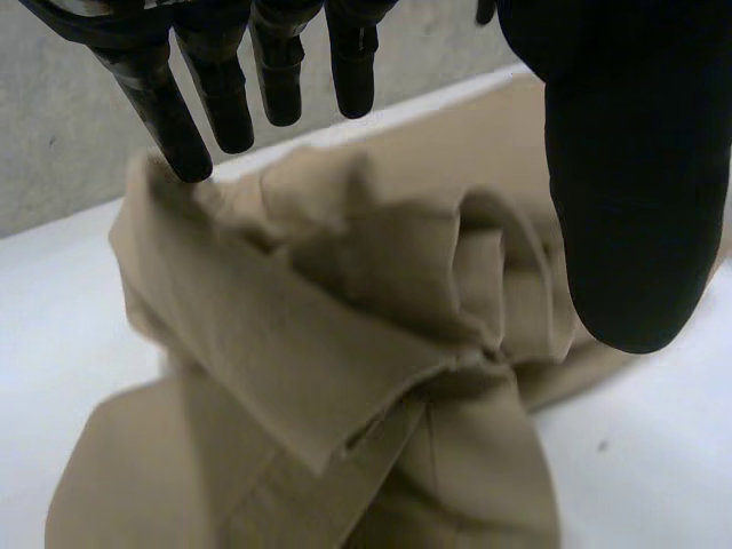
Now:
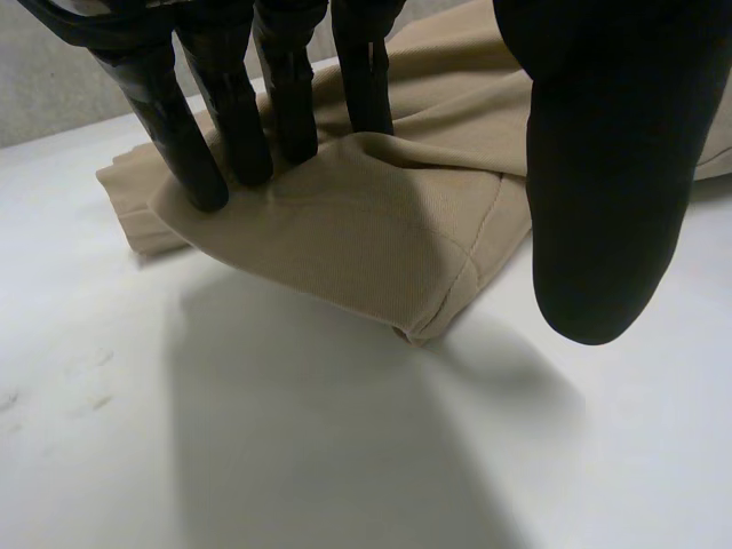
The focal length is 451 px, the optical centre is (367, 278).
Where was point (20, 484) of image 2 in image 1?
out of view
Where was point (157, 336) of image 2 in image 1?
out of view
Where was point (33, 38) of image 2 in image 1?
out of view
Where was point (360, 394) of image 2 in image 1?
out of view
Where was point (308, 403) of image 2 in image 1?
out of view
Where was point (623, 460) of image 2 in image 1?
out of view
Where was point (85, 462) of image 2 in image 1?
out of view
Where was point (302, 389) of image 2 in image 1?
out of view
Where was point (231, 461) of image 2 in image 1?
out of view
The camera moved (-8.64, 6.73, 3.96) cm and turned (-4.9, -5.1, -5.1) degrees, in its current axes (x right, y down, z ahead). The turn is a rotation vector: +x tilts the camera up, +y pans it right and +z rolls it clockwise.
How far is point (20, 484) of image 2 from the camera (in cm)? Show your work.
In image 1: out of view, so can't triangulate
Depth ≈ 13.0 cm
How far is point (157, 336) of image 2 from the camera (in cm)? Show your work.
In image 1: out of view, so can't triangulate
Depth ≈ 17.7 cm
